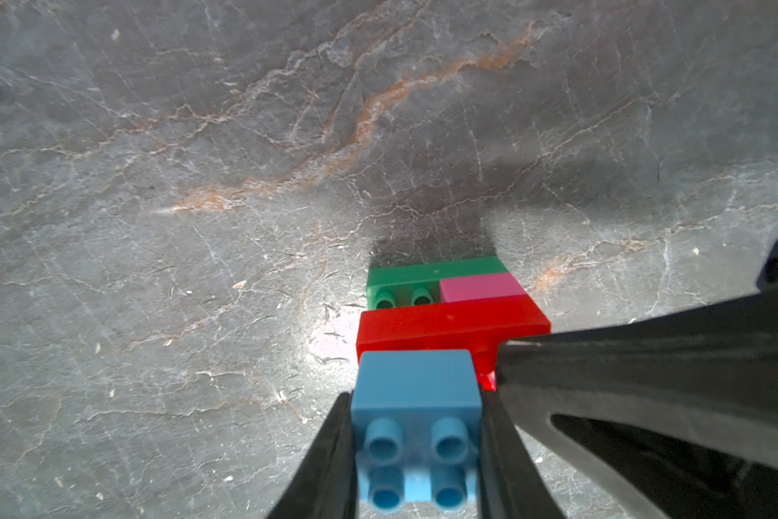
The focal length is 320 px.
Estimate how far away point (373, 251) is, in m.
0.152
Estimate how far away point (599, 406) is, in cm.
7.8
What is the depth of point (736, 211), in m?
0.160
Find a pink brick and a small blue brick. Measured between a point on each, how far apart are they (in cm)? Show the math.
Pink brick: at (496, 284), depth ≈ 13.7 cm
Small blue brick: at (416, 402), depth ≈ 8.0 cm
Gap in the image plane ≈ 4.0 cm
Depth gap = 13.7 - 8.0 = 5.7 cm
Straight-line distance = √(gap in the image plane² + depth gap²) = √(4.0² + 5.7²) = 7.0 cm
